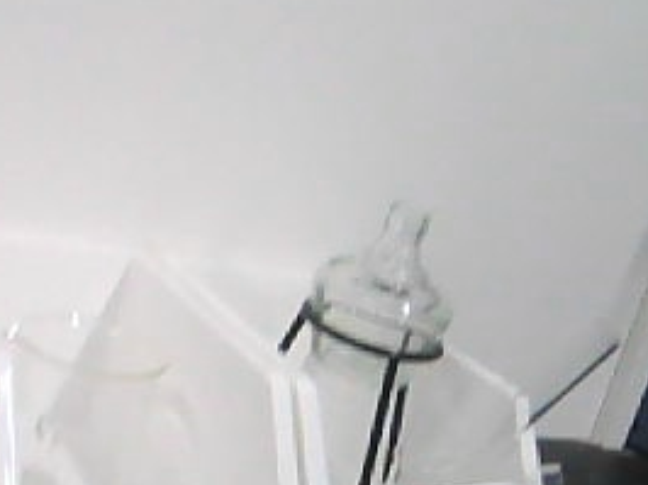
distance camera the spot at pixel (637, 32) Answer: approx. 874 millimeters
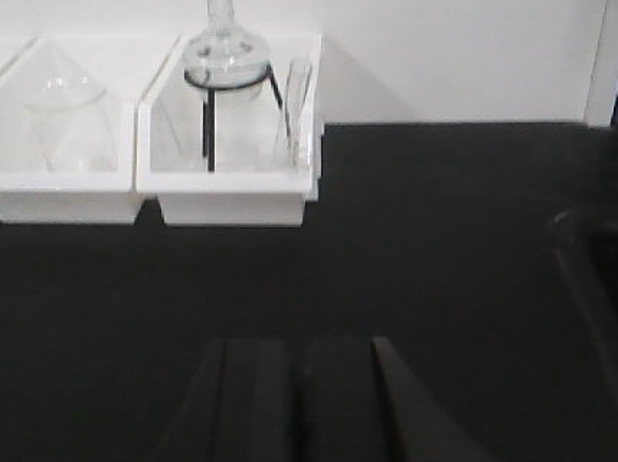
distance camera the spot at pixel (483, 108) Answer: approx. 793 millimeters
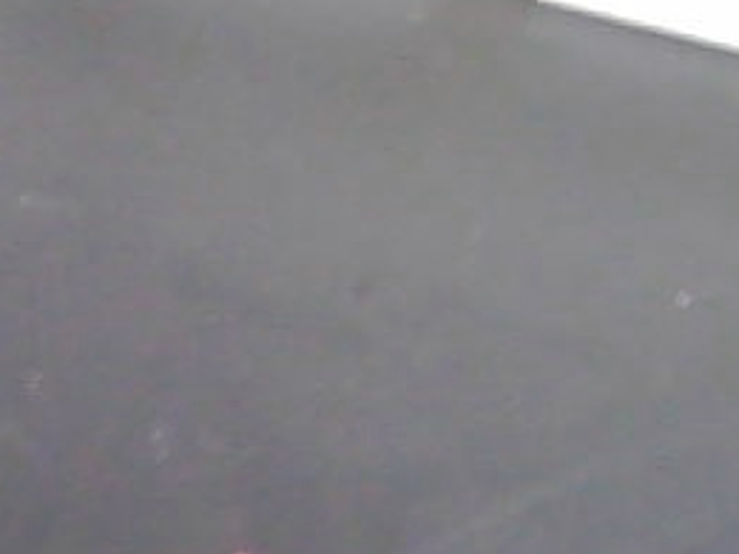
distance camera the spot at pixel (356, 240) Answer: approx. 335 millimeters
